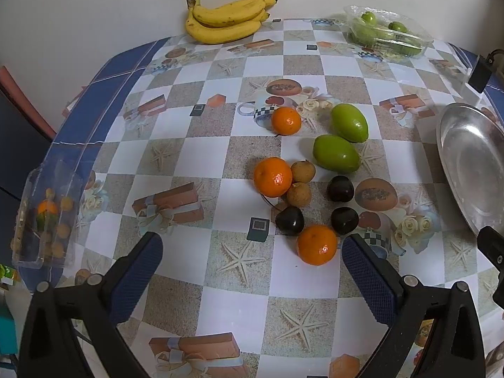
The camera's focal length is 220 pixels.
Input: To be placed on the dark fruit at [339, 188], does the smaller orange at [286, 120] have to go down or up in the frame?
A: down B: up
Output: A
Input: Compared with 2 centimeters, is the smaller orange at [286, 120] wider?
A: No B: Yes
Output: B
